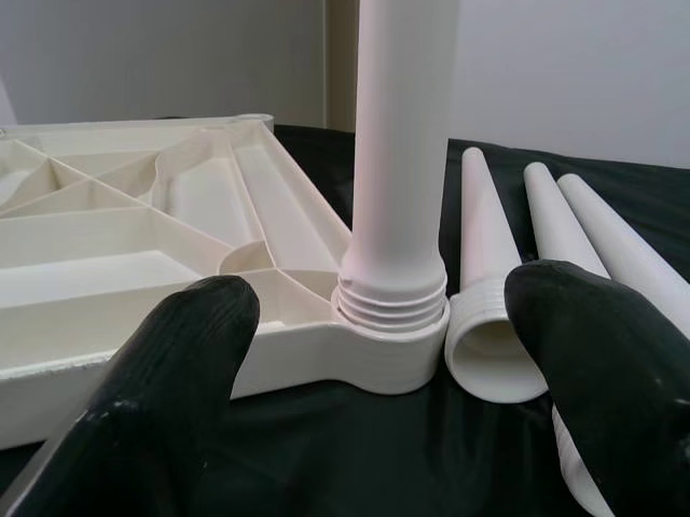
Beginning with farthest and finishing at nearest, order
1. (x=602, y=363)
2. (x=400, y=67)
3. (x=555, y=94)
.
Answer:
1. (x=555, y=94)
2. (x=400, y=67)
3. (x=602, y=363)

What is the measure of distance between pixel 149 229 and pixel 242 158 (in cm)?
19.4

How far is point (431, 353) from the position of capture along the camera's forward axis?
17.6 centimetres

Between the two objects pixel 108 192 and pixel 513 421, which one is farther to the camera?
pixel 108 192

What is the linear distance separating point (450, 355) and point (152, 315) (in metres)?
0.131

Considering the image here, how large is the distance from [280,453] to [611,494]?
0.118m

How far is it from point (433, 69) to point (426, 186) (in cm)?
3.9

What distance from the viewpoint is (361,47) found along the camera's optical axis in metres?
0.144

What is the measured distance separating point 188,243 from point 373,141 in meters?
0.139

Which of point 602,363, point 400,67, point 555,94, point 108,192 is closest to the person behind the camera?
point 602,363

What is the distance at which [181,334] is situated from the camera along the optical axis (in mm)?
67

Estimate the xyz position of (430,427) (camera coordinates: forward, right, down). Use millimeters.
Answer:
(168, 34, 68)

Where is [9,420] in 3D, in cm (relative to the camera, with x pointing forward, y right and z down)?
(14.2, -11.2, 5.5)

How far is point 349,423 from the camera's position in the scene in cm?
17.0

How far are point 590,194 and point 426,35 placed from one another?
0.862 feet

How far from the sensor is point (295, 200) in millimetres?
342

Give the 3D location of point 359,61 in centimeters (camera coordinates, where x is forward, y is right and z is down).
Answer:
(14.6, 0.5, -6.5)

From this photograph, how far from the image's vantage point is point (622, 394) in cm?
6.3

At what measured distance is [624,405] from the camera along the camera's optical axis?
0.063 metres

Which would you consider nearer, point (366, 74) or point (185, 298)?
point (185, 298)

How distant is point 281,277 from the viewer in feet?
0.658

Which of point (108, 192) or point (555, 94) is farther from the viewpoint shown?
point (555, 94)

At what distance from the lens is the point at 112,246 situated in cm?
26.0
